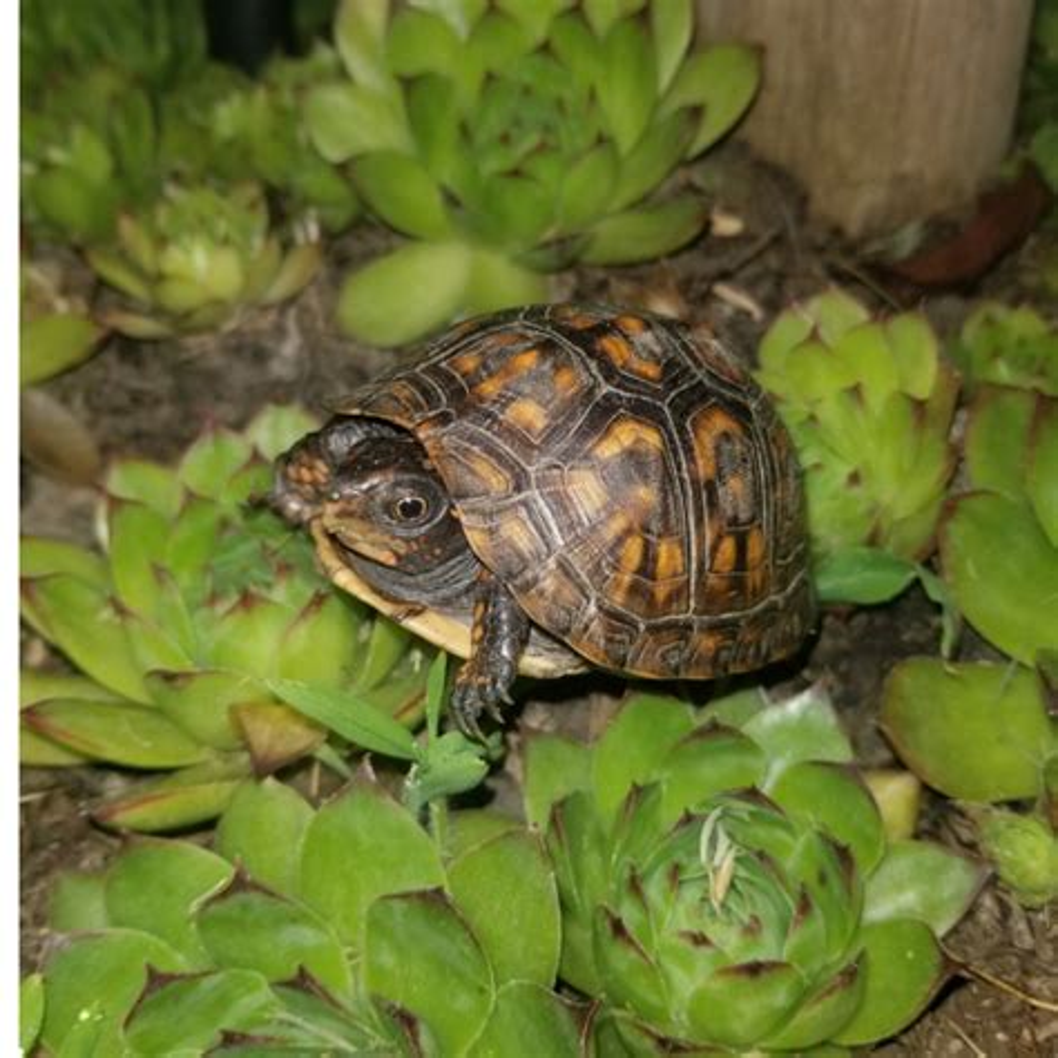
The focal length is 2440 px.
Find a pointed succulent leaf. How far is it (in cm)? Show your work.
Location: (114, 733)
Edge pixels: (23, 710), (206, 753)
Span in pixels = √((206 − 23)² + (753 − 710)²) = 188 px
Physical span ≈ 2.7 cm
Distance from the camera = focal length × physical span / span in pixels = 2440 × 2.7 / 188 = 35.0 cm
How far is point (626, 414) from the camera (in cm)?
33.4
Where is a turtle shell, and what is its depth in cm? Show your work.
Location: (617, 483)
Edge pixels: (438, 340), (804, 635)
Span in pixels = √((804 − 438)² + (635 − 340)²) = 470 px
Physical span ≈ 6.4 cm
Distance from the camera = focal length × physical span / span in pixels = 2440 × 6.4 / 470 = 33.2 cm
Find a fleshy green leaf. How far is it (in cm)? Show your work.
Location: (362, 858)
Edge pixels: (315, 907), (405, 811)
Span in pixels = √((405 − 315)² + (907 − 811)²) = 132 px
Physical span ≈ 1.7 cm
Distance from the camera = focal length × physical span / span in pixels = 2440 × 1.7 / 132 = 31.4 cm
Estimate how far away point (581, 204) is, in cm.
39.9
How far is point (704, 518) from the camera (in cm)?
33.3
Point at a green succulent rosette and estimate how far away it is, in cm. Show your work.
Location: (739, 885)
Edge pixels: (530, 777), (940, 983)
Span in pixels = √((940 − 530)² + (983 − 777)²) = 459 px
Physical span ≈ 5.9 cm
Distance from the camera = focal length × physical span / span in pixels = 2440 × 5.9 / 459 = 31.4 cm
